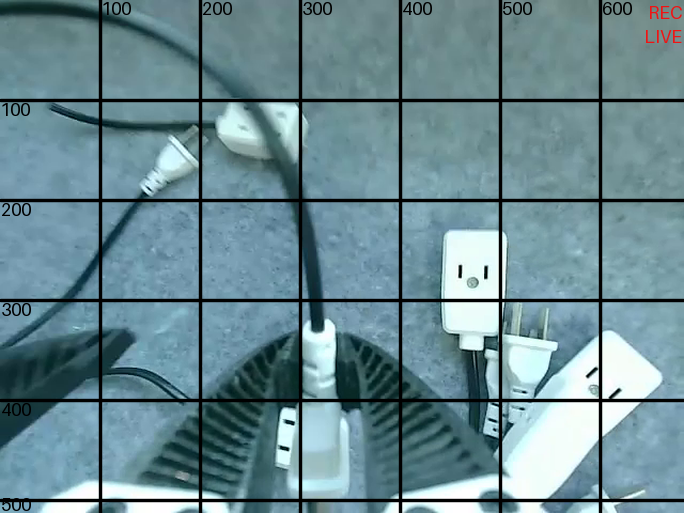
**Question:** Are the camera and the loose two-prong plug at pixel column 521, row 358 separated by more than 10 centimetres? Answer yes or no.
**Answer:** Yes.

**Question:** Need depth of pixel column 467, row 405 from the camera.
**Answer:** Around 23.1 centimetres.

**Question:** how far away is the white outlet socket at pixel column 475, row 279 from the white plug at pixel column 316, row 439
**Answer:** Around 12.7 centimetres.

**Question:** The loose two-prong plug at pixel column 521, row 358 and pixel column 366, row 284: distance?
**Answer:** Around 8.7 centimetres.

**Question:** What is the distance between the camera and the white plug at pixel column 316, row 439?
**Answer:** Around 12.2 centimetres.

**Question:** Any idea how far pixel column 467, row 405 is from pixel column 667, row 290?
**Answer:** Around 10.7 centimetres.

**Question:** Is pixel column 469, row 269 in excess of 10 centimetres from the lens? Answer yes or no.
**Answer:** Yes.

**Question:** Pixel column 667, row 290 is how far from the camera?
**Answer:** Around 22.5 centimetres.

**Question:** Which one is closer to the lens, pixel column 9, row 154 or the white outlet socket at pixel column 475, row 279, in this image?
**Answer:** The white outlet socket at pixel column 475, row 279.

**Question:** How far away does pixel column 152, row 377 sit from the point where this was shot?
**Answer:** Around 26.7 centimetres.

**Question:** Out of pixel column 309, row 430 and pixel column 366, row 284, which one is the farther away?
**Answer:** Pixel column 366, row 284.

